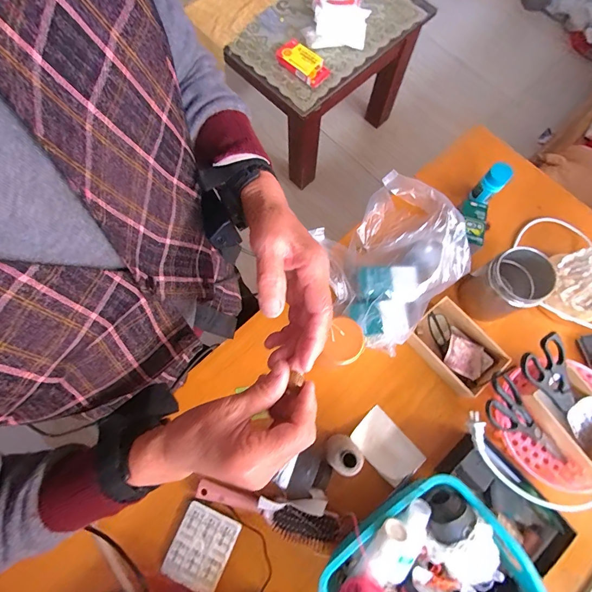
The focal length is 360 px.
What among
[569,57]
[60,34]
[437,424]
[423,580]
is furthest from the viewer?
[569,57]

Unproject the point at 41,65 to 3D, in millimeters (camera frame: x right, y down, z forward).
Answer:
(-131, -118, 184)

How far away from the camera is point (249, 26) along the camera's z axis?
1.228 meters

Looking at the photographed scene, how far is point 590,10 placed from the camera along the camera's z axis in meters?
1.853

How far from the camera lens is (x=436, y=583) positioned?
0.503 metres

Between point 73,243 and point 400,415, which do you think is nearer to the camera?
point 73,243

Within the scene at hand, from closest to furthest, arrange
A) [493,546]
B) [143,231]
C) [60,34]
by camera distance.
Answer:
[60,34] < [143,231] < [493,546]

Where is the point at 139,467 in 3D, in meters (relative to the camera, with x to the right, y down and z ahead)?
(-0.122, 0.134, 0.280)

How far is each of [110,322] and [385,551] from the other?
0.421 m

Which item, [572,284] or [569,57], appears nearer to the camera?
[572,284]

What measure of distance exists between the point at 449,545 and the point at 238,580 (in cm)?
31.2

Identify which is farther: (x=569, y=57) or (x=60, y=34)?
(x=569, y=57)

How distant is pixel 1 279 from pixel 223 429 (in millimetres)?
163

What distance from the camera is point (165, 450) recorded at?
0.274 m

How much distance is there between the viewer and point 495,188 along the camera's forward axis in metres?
0.650

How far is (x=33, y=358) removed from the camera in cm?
22.2

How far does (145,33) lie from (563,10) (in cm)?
275.6

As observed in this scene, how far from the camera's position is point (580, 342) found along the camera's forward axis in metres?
0.634

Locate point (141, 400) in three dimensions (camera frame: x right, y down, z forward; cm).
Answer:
(-14.0, 9.5, 32.3)

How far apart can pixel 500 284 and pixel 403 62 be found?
1221 millimetres

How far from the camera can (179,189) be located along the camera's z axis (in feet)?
1.027

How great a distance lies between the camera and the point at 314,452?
565 mm

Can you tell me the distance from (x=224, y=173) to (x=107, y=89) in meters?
0.128
